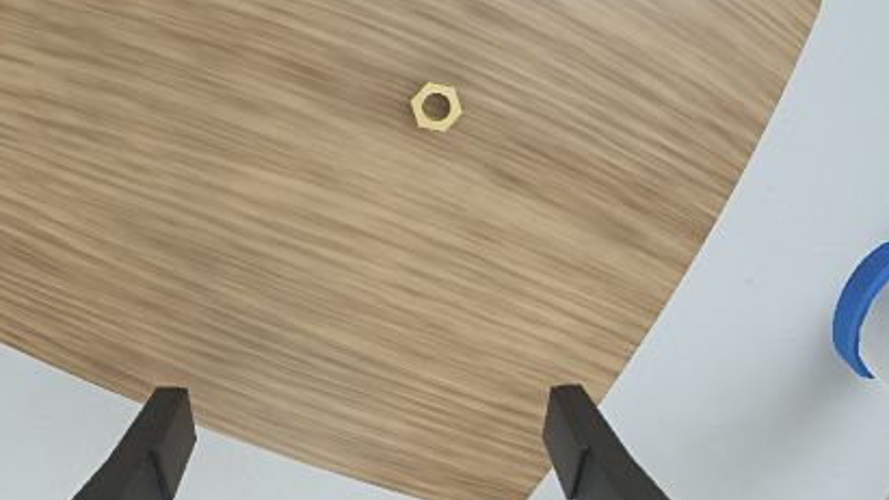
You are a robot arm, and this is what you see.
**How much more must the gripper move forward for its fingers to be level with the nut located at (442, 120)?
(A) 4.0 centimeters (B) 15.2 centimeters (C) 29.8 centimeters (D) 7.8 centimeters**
B

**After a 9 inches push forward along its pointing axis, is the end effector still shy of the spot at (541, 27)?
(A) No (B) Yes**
A

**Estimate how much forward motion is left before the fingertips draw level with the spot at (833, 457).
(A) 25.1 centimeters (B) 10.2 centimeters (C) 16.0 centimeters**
C

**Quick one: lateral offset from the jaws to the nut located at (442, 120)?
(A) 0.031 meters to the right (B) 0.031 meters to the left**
A

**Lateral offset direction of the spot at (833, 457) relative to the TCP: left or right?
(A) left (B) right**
B

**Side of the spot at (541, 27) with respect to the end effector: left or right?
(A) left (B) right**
B

